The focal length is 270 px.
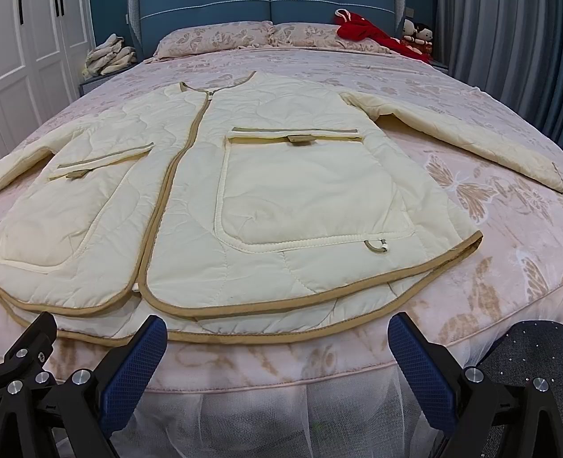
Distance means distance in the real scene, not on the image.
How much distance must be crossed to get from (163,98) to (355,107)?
38.0 cm

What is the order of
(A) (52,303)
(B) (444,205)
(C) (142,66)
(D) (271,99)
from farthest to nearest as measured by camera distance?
1. (C) (142,66)
2. (D) (271,99)
3. (B) (444,205)
4. (A) (52,303)

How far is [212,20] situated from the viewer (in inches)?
53.91

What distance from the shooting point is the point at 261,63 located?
0.862m

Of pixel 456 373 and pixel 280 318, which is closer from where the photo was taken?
pixel 456 373

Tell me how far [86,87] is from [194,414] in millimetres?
2181

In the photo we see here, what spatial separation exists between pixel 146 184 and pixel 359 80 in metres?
0.670

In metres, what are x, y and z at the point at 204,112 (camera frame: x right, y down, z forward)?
(-0.125, -0.194, 0.417)

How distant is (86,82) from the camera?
140.3 centimetres

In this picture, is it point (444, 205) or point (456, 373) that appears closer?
point (456, 373)

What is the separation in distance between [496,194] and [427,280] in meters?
0.203

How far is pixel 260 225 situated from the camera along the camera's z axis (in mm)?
192

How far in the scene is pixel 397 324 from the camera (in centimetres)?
10.0

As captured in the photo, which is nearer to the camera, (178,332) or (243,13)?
(178,332)

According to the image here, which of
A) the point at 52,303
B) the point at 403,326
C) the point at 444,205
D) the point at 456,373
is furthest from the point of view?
the point at 444,205

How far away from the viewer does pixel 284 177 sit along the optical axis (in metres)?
0.234

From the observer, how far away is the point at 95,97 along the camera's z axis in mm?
737

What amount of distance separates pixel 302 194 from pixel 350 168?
6.2cm

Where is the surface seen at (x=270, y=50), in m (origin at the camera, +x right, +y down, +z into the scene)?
(-0.051, -0.901, 1.182)

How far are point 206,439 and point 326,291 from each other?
0.119m

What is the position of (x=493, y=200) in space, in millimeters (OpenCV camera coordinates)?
(256, -38, 261)

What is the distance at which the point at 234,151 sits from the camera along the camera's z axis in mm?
284

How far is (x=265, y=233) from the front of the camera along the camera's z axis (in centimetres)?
18.8
